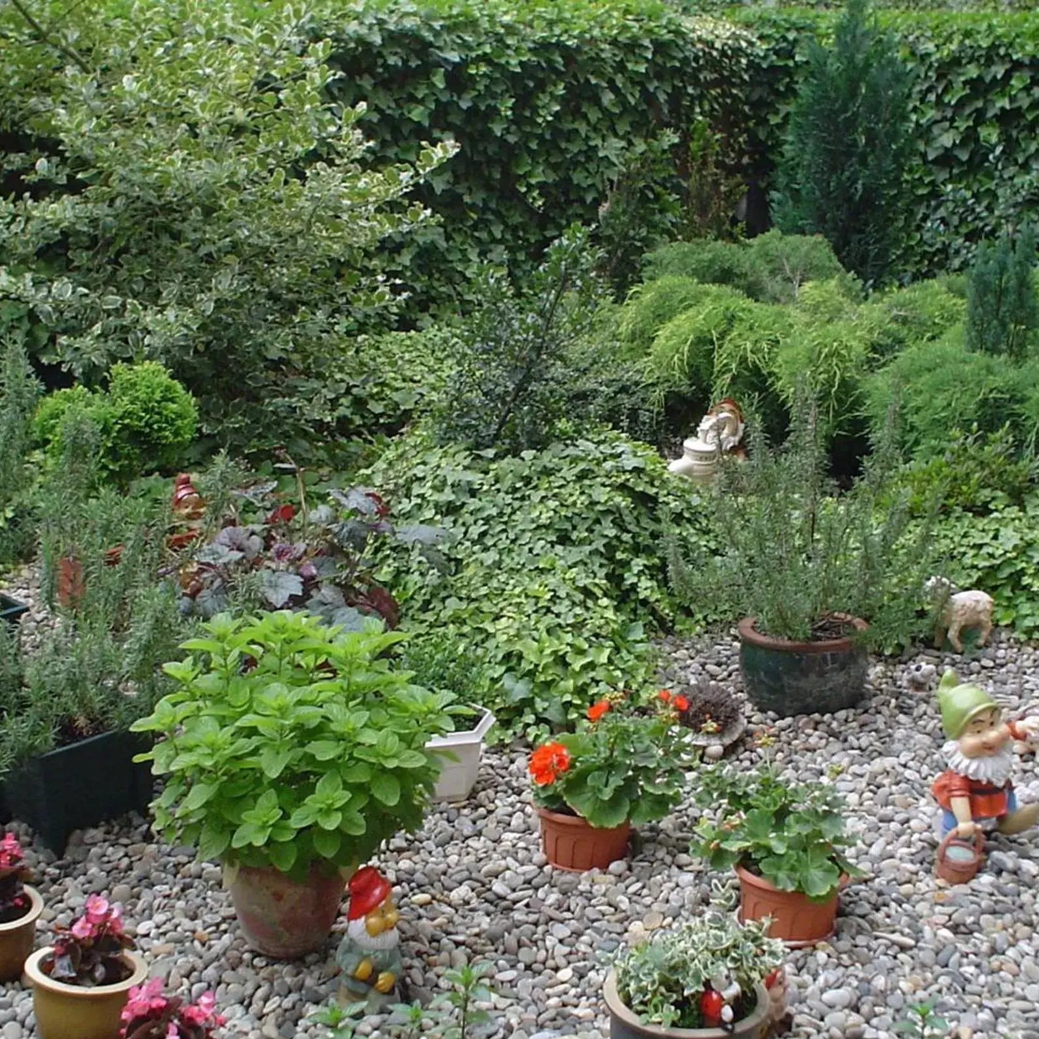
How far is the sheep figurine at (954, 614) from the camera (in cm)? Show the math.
Endpoints: (937, 576), (937, 649)
Actual size: about 24.7 cm
Apparent size = 649 - 576 = 73 px
Focal length: about 1270 px
Depth = focal length * actual size / apparent size = 1270 * 24.7 / 73 = 429.7 cm
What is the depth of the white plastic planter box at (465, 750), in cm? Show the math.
Endpoints: (478, 709), (449, 802)
Actual size: about 27.2 cm
Apparent size = sqrt((478 - 449)^2 + (802 - 709)^2) = 97 px
Depth = focal length * actual size / apparent size = 1270 * 27.2 / 97 = 356.1 cm
